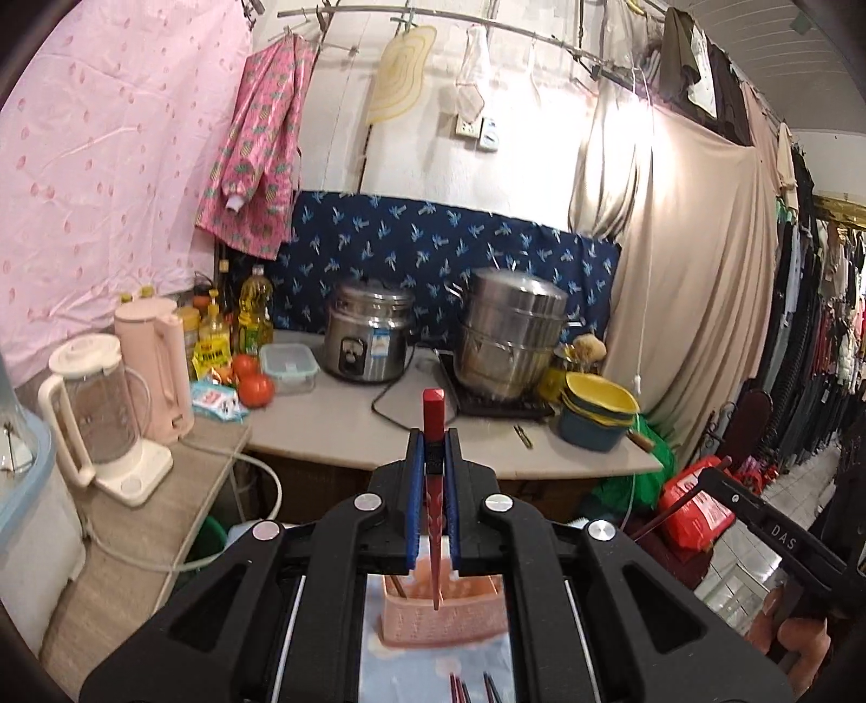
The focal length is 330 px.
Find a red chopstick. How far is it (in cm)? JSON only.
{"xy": [433, 417], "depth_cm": 11.4}
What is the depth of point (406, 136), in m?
1.011
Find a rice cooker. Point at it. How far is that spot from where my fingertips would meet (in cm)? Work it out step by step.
Where the fingertips would meet: at (433, 437), depth ≈ 13.1 cm
Rice cooker: at (368, 338), depth ≈ 84.5 cm
Forward = object depth − fingertip depth = 84.5 − 13.1 = 71.4 cm
Right of the fingertips ≈ -16.6 cm
Down from the fingertips ≈ -6.6 cm
Distance = √(forward² + right² + down²) = √(71.4² + (-16.6)² + (-6.6)²) = 73.6 cm
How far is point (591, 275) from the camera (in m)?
1.086
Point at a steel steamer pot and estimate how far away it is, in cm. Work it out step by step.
Pixel: (509, 336)
Opposite edges: (506, 269), (520, 395)
Span in the image = √((520 − 506)² + (395 − 269)²) = 127 px
True span ≈ 33.4 cm
Depth = focal length × true span / span in the image = 330 × 33.4 / 127 = 86.8 cm
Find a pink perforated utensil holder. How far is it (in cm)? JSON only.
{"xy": [444, 622], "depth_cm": 28.4}
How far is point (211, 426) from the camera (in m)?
0.545
